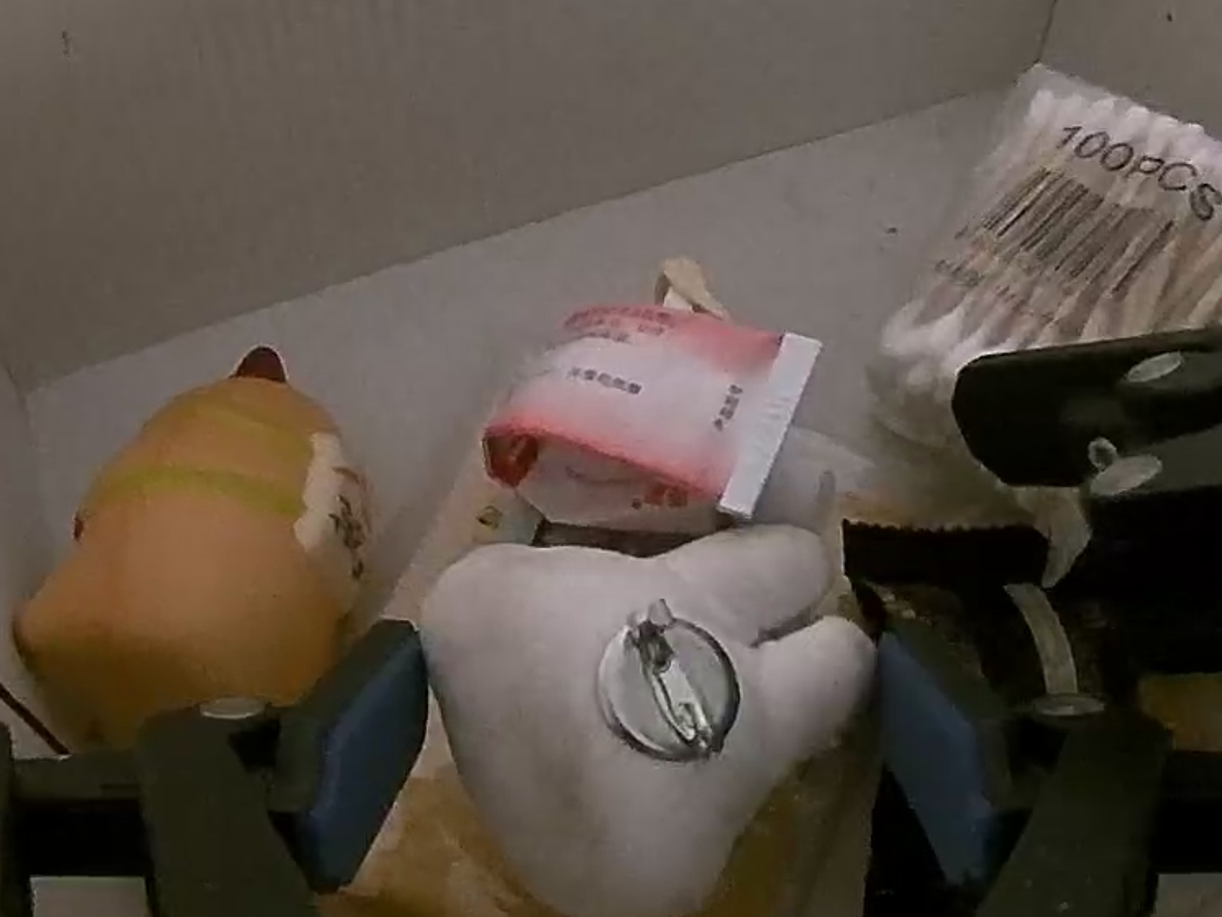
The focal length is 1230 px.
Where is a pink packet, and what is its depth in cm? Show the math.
Position in the image: (652, 419)
Endpoints: (512, 390), (776, 452)
Span in the image = √((776 − 512)² + (452 − 390)²) = 271 px
Actual span ≈ 3.9 cm
Depth = focal length × actual span ÷ span in the image = 1230 × 3.9 ÷ 271 = 17.7 cm
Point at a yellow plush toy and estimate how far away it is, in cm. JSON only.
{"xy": [215, 566], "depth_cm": 17.5}
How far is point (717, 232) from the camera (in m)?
0.286
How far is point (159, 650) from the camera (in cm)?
16.5
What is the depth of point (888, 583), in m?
0.192
